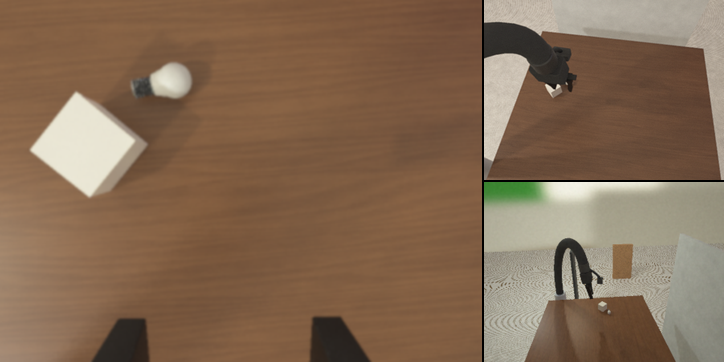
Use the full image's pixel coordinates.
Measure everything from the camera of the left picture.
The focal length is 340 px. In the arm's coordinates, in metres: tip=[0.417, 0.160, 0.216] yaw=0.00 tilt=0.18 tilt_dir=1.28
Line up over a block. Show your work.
Block: at (89, 146)
Going straight down, the gripper lands at: (215, 231)
Gap right in the image ≈ -0.076 m
Gap up in the image ≈ 0.063 m
Image right, in the arm's axes = (cos(yaw), sin(yaw)) = (cos(0.00), sin(0.00)) = (1.000, 0.000)
Image up, in the arm's axes = (-sin(yaw), cos(yaw)) = (0.000, 1.000)
Move = gap right × image right + gap up × image up = -0.076 × (1.000, 0.000) + 0.063 × (0.000, 1.000) = (-0.076, 0.063) m
New position = tip + move = (0.417, 0.160) + (-0.076, 0.063) = (0.341, 0.223) m
Distance to move = √((-0.076)² + 0.063²) = 0.099 m
Lined up before the move (within 0.02 m)? 0.099 ≥ 0.02, so no
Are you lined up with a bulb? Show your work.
Bulb: at (163, 82)
Going straight down, the gripper lands at: (215, 231)
Gap right in the image ≈ -0.034 m
Gap up in the image ≈ 0.106 m
Image right, in the arm's axes = (cos(yaw), sin(yaw)) = (cos(0.00), sin(0.00)) = (1.000, 0.000)
Image up, in the arm's axes = (-sin(yaw), cos(yaw)) = (0.000, 1.000)
Move = gap right × image right + gap up × image up = -0.034 × (1.000, 0.000) + 0.106 × (0.000, 1.000) = (-0.034, 0.106) m
New position = tip + move = (0.417, 0.160) + (-0.034, 0.106) = (0.383, 0.266) m
Distance to move = √((-0.034)² + 0.106²) = 0.111 m
Lined up (within 0.02 m)? 0.111 ≥ 0.02, so no
